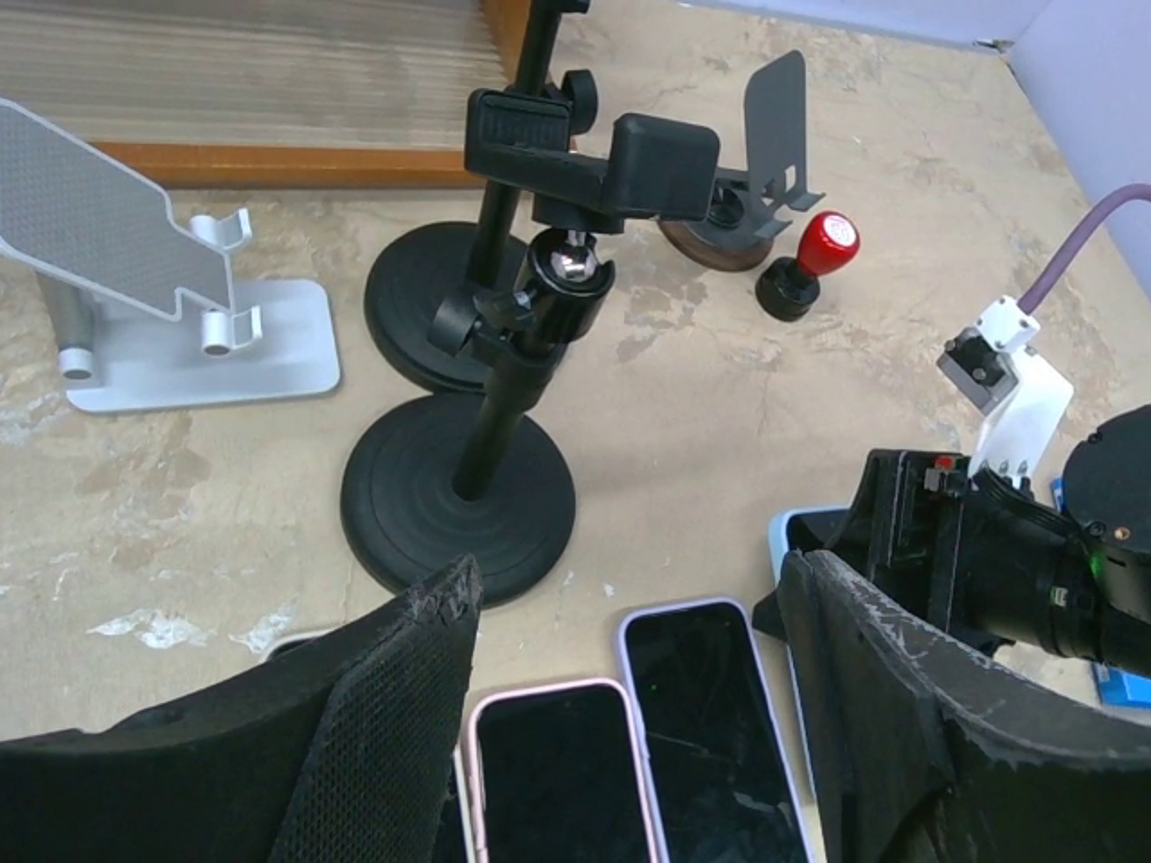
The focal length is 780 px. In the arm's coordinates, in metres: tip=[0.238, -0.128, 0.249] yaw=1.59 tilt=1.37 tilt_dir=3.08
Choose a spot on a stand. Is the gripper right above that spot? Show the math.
Stand: at (76, 220)
Where the gripper would land: (463, 743)
Gap right in the picture ~ -0.171 m
Gap up in the picture ~ 0.146 m
Picture right, in the arm's axes = (cos(yaw), sin(yaw)) = (cos(1.59), sin(1.59)) = (-0.019, 1.000)
Picture up, in the arm's axes = (-sin(yaw), cos(yaw)) = (-1.000, -0.019)
Move = gap right * picture right + gap up * picture up = -0.171 * (-0.019, 1.000) + 0.146 * (-1.000, -0.019) = (-0.143, -0.174) m
New position = tip + move = (0.238, -0.128) + (-0.143, -0.174) = (0.095, -0.302) m
Distance to move = sqrt((-0.143)**2 + (-0.174)**2) = 0.225 m
Lined up (within 0.02 m)? 0.225 >= 0.02, so no
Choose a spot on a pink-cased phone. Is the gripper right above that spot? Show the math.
Pink-cased phone: at (590, 682)
Where the gripper would land: (463, 743)
Gap right in the picture ~ 0.054 m
Gap up in the picture ~ 0.029 m
Picture right, in the arm's axes = (cos(yaw), sin(yaw)) = (cos(1.59), sin(1.59)) = (-0.019, 1.000)
Picture up, in the arm's axes = (-sin(yaw), cos(yaw)) = (-1.000, -0.019)
Move = gap right * picture right + gap up * picture up = 0.054 * (-0.019, 1.000) + 0.029 * (-1.000, -0.019) = (-0.030, 0.053) m
New position = tip + move = (0.238, -0.128) + (-0.030, 0.053) = (0.208, -0.075) m
Distance to move = sqrt((-0.030)**2 + 0.053**2) = 0.061 m
Lined up (within 0.02 m)? 0.061 >= 0.02, so no
